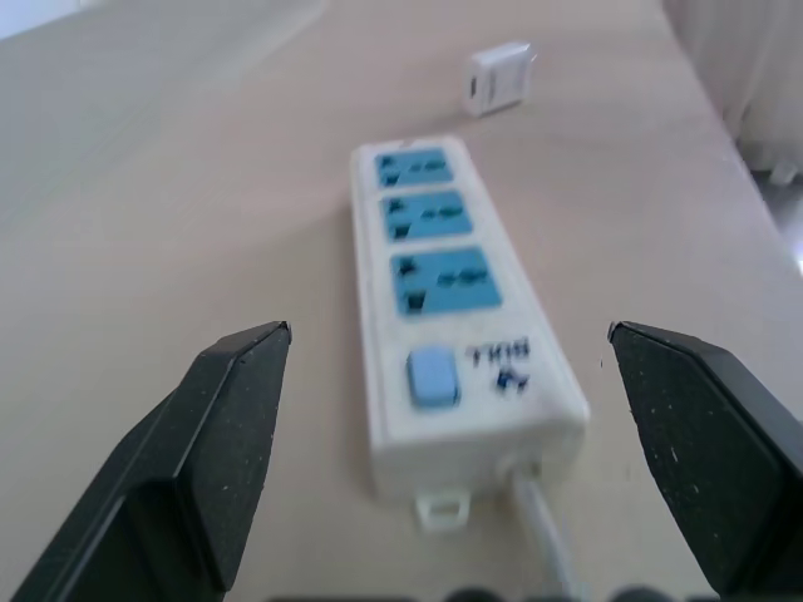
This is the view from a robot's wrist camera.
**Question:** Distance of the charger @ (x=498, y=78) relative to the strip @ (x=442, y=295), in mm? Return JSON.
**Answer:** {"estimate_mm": 198}

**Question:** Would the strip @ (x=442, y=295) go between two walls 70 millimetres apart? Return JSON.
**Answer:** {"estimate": true}

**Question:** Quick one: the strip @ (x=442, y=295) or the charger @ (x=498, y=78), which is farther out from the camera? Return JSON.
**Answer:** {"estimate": "charger"}

